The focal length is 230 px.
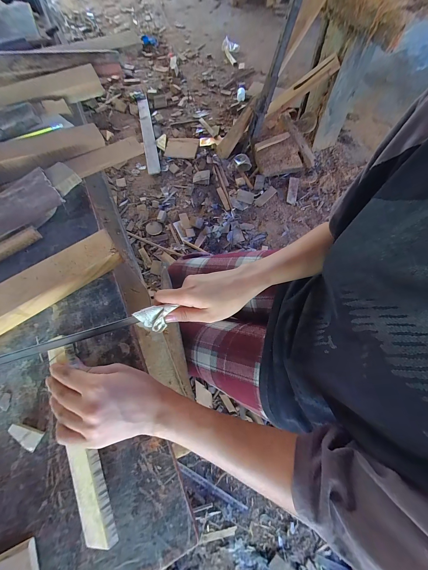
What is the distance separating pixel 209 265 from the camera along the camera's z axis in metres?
0.548

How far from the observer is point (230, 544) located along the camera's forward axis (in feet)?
2.483

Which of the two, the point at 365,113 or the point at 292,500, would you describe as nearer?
the point at 292,500

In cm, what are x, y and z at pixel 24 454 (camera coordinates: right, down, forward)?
(-21.7, 19.5, 25.9)

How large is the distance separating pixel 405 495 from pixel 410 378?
9.4 cm

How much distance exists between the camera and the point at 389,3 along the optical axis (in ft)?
2.508

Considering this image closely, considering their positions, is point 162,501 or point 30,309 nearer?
point 162,501

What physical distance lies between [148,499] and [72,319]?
238mm

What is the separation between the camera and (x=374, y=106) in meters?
1.524

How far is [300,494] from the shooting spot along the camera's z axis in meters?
0.227

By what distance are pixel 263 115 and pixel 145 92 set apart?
3.174 ft

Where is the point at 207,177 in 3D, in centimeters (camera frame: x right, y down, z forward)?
(-3.6, -60.9, 127.2)

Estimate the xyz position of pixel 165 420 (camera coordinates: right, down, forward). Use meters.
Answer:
(-0.055, 0.151, 0.252)

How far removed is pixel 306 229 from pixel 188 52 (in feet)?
6.052

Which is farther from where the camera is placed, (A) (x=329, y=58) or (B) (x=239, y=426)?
(A) (x=329, y=58)

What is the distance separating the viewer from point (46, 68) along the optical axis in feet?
1.399

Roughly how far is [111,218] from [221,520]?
1.028 m

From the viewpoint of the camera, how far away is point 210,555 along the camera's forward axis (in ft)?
2.439

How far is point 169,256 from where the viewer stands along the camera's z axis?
3.719ft

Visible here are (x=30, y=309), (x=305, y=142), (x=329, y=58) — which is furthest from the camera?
(x=305, y=142)

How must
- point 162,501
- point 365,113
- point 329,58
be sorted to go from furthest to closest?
point 365,113 > point 329,58 > point 162,501

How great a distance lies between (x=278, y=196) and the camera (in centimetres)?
124.8

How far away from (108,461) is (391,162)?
45.1cm
